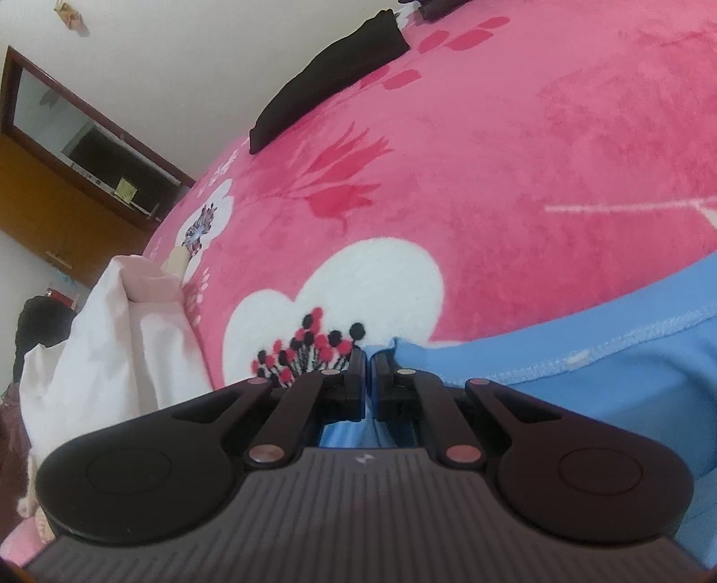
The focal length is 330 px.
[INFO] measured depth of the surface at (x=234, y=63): 111.5 centimeters
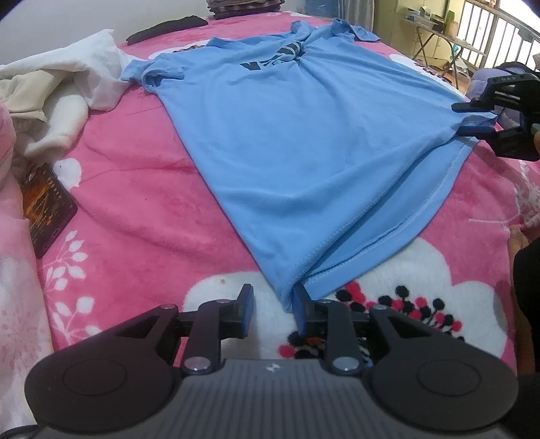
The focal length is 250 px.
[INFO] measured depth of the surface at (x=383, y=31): 135.0 centimeters
